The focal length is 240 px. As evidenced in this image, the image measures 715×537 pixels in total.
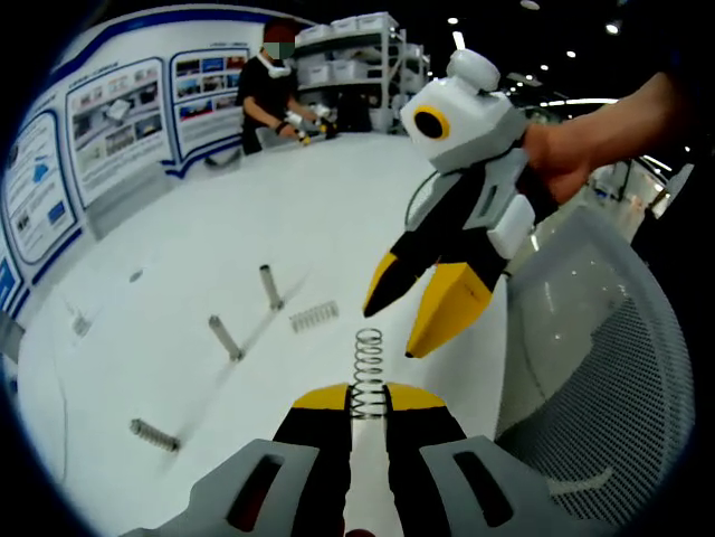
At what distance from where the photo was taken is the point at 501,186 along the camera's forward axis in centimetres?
10.8

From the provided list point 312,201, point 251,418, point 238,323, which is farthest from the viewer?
point 312,201

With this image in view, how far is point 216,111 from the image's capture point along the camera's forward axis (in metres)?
1.586

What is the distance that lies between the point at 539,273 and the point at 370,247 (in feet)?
0.809

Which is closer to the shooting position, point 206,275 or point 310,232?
point 206,275

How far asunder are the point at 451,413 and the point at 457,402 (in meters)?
0.012

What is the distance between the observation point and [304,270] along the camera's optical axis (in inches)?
12.53

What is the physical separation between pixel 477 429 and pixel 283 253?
33.6cm

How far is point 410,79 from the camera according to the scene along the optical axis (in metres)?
2.237

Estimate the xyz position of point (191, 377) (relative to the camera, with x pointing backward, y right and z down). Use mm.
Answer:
(-186, -179, 109)

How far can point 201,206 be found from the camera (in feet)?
1.764

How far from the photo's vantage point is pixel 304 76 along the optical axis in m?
1.927

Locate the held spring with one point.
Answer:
(366, 364)

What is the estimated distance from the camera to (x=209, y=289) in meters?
0.287

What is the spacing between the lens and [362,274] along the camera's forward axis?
309 millimetres

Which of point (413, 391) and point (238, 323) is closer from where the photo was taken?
point (413, 391)

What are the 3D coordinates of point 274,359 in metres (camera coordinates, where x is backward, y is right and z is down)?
(-0.213, -0.086, 0.084)

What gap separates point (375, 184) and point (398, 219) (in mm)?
204
